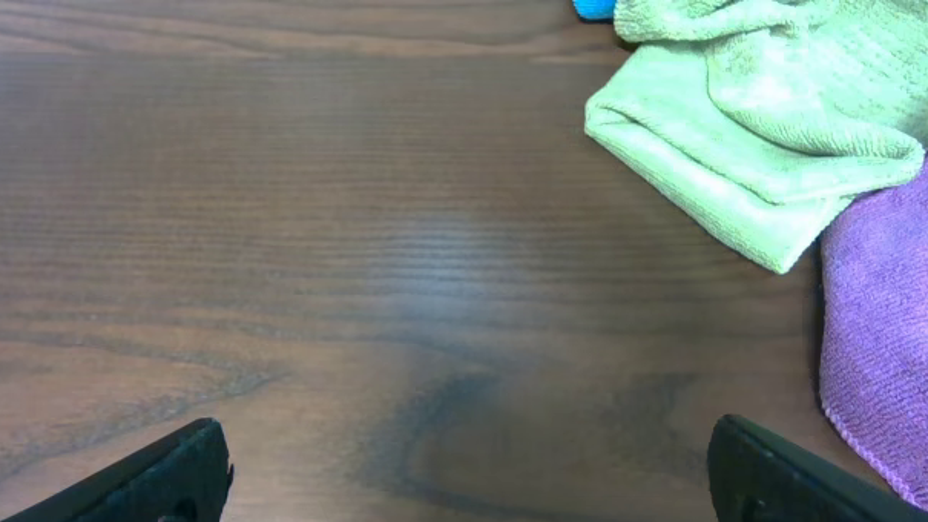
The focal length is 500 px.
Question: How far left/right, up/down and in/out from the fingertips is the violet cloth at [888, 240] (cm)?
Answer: right: 16.3 / up: 0.5 / forward: 10.5

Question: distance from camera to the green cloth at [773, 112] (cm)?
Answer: 22.4

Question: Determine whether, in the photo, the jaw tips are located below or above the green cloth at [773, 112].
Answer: Below

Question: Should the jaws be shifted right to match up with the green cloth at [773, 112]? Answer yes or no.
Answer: Yes

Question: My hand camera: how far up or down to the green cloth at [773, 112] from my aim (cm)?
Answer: up: 4.5

